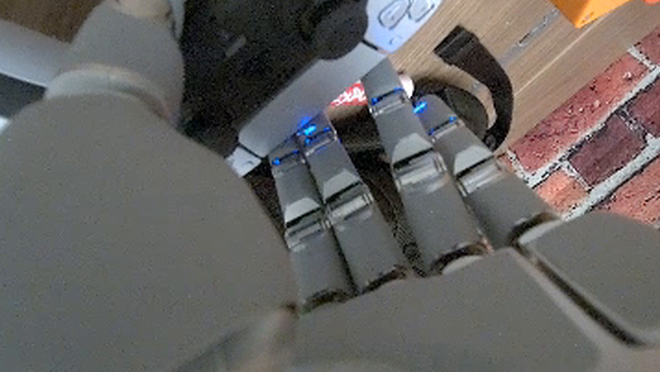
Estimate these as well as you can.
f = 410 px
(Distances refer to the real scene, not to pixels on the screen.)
Euclidean pixel 32,2–pixel 352,106: 20.4 centimeters
distance between pixel 585,4 and pixel 538,21: 13.7 centimeters
estimated depth of pixel 352,106: 31.3 centimeters
Euclidean pixel 453,52–pixel 647,19: 33.5 centimeters
pixel 585,4-to-pixel 487,30 depth gap: 9.8 centimeters
pixel 647,19 depth (from camera): 48.0 centimeters
farthest of pixel 32,2 and pixel 453,52: Pixel 453,52
pixel 538,21 depth estimate: 35.4 centimeters
